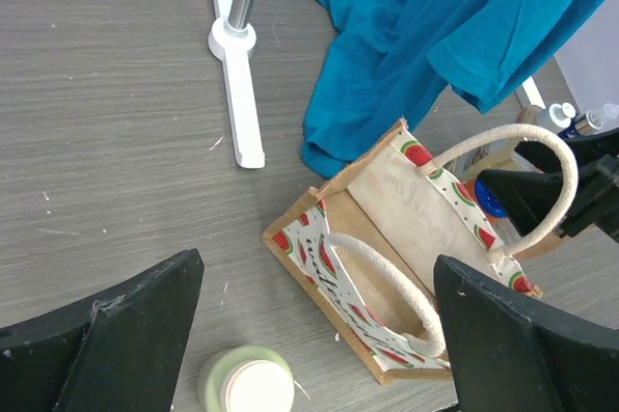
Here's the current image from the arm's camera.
distance, fingertips to the bag at x=370, y=285 (inches)	14.1
gripper approach distance the cloth at x=474, y=27 (inches)	9.3
sideways move to the cloth at x=474, y=27 (inches; use signs: + is right)	4.7
